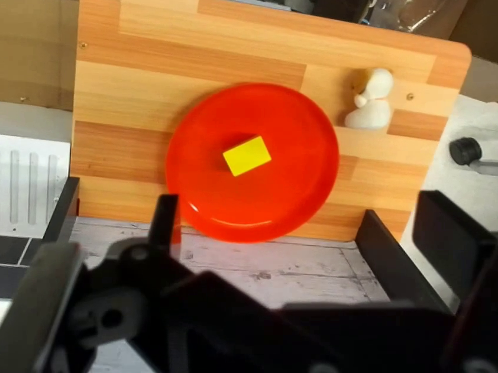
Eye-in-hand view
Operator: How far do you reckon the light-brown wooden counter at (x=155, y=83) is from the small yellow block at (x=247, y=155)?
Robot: 11.7 cm
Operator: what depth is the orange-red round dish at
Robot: 49.0 cm
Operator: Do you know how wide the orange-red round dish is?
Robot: 18.4 cm
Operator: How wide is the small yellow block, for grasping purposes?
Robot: 3.0 cm
